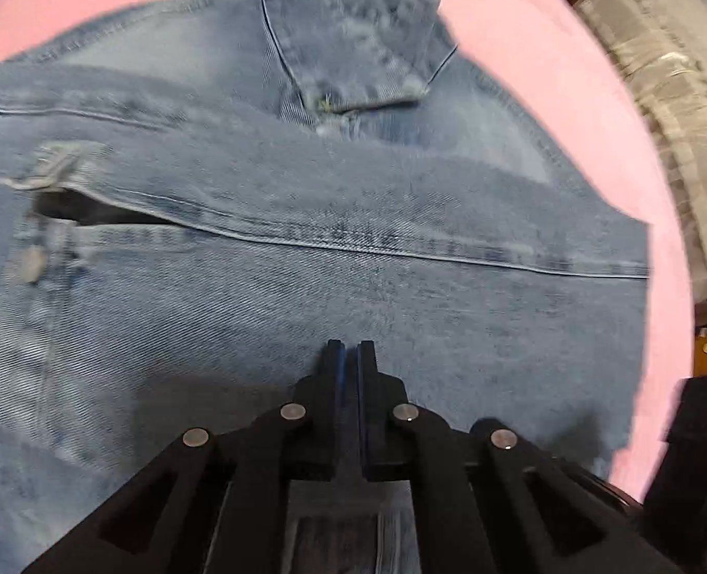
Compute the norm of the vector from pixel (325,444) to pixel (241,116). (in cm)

16.0 cm.

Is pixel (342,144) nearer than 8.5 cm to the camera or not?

No.

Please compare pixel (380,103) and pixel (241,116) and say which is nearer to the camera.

Pixel (241,116).

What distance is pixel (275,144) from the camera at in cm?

15.2 cm.

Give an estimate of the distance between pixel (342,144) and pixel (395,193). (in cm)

4.0 cm.

